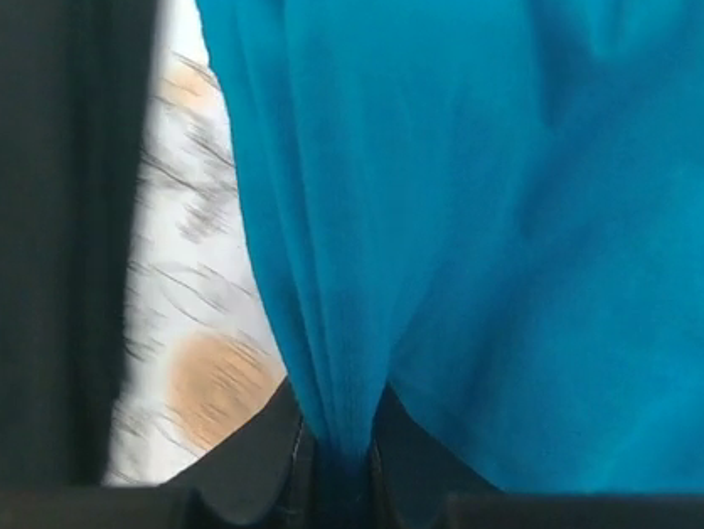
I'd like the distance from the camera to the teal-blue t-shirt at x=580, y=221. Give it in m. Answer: Around 0.155 m
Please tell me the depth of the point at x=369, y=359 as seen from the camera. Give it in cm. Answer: Around 11.1 cm
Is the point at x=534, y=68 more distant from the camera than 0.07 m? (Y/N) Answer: Y
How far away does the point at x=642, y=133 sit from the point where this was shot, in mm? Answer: Around 148 mm
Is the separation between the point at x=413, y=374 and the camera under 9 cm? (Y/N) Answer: N
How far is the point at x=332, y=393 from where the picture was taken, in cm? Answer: Around 10.7 cm
